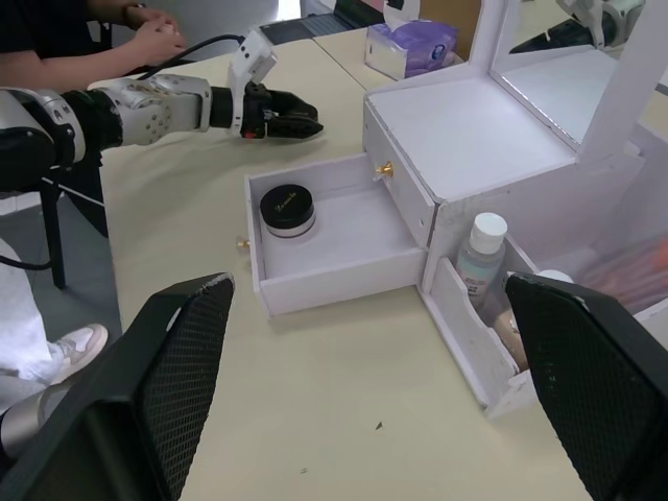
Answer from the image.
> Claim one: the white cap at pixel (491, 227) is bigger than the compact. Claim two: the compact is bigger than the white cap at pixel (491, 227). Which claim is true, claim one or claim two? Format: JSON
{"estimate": "claim two"}
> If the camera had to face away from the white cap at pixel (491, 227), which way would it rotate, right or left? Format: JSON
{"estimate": "left"}
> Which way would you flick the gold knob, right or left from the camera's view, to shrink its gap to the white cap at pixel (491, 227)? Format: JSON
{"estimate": "right"}
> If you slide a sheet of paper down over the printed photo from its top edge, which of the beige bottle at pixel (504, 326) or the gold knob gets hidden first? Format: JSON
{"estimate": "the gold knob"}
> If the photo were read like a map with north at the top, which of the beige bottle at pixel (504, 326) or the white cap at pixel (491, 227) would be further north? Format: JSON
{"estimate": "the white cap"}
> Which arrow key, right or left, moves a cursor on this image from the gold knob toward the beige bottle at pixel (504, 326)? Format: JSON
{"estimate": "right"}
